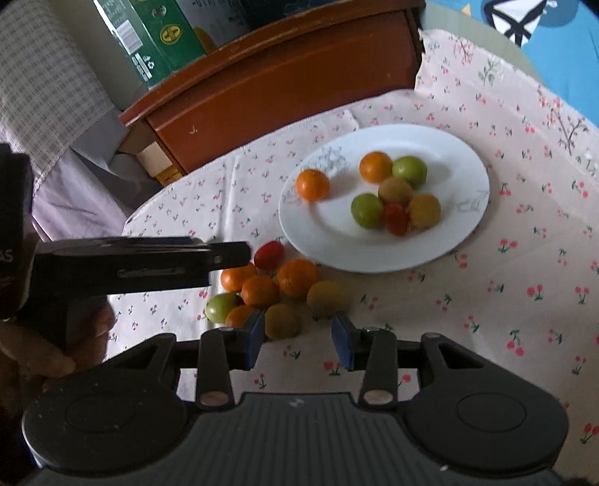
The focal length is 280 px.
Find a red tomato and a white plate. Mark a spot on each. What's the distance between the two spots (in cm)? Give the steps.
Red tomato: pixel (269, 255), depth ≈ 25.3 cm
White plate: pixel (323, 230), depth ≈ 25.0 cm
Offset in the image plane ≈ 5.4 cm
Depth offset = 25.3 − 25.0 = 0.3 cm
Straight-line distance = √(offset in the image plane² + depth offset²) = √(5.4² + 0.3²) = 5.4 cm
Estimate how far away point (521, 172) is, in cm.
20.2
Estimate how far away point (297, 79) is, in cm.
35.6
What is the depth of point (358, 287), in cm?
20.8
